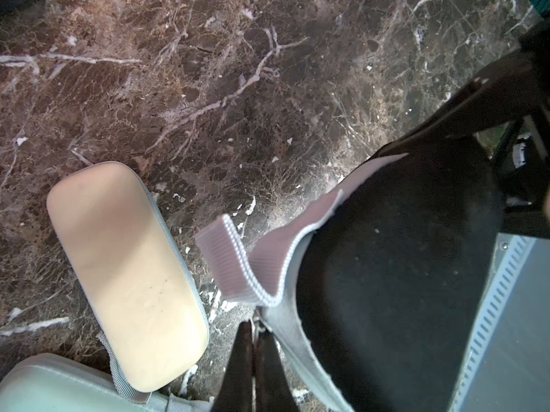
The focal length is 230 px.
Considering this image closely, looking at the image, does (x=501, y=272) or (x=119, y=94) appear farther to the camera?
(x=501, y=272)

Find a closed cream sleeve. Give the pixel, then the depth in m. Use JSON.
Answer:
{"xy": [125, 271], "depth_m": 0.173}

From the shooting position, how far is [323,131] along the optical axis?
11.43 inches

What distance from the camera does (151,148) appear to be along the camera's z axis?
8.77 inches

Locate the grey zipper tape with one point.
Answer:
(232, 264)

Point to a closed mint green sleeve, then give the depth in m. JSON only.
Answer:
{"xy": [50, 387], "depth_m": 0.158}

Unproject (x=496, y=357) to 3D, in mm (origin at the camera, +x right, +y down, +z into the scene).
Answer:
(309, 200, 370)

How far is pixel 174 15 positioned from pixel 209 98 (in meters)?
0.09

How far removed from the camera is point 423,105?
0.34 metres

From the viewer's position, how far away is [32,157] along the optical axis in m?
0.19

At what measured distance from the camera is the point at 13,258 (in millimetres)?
180

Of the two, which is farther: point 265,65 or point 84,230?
point 265,65

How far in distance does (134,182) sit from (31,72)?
0.476 ft

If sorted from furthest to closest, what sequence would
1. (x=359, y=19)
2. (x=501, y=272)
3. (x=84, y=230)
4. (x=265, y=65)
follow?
(x=501, y=272) → (x=359, y=19) → (x=265, y=65) → (x=84, y=230)

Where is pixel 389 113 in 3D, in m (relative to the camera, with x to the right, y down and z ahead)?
(0.151, -0.116, 0.324)

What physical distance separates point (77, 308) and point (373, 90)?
40.6 centimetres

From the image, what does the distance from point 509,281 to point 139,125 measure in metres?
0.54

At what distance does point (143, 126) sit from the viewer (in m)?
0.22

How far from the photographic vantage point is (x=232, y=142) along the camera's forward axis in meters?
0.25

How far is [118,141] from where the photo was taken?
212 mm
